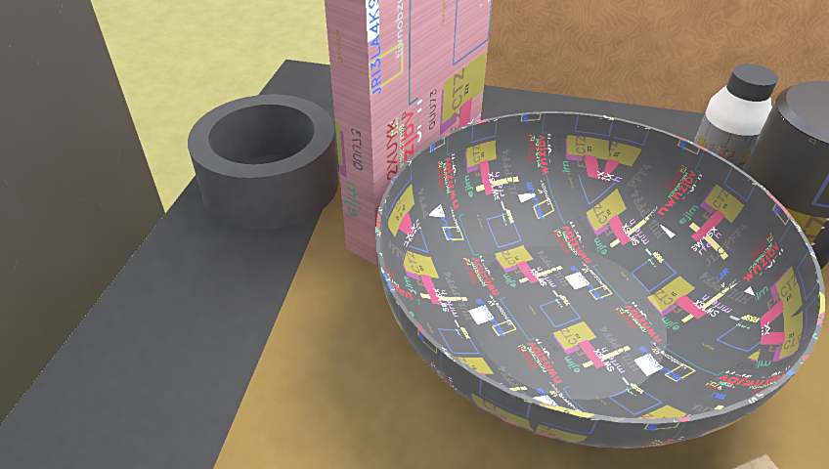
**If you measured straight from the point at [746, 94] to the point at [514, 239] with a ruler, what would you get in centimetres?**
19.2

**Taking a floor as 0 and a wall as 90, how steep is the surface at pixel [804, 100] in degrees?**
0

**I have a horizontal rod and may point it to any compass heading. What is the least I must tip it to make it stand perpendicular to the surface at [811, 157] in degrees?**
0

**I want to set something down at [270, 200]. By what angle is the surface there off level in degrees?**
90

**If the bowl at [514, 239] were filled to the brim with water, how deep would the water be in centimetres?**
7.3

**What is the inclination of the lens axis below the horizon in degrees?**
44

